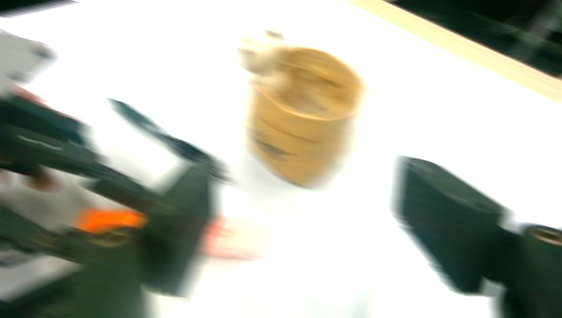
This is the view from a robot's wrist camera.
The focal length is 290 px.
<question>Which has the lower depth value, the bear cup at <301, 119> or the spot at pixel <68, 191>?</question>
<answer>the bear cup at <301, 119></answer>
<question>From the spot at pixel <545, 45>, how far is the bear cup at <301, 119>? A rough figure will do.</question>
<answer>around 2034mm</answer>
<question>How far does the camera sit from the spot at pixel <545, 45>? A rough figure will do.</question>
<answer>around 1525mm</answer>
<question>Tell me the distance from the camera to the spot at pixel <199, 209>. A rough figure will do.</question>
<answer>around 81mm</answer>
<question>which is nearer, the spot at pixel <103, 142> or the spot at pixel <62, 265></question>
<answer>the spot at pixel <62, 265></answer>
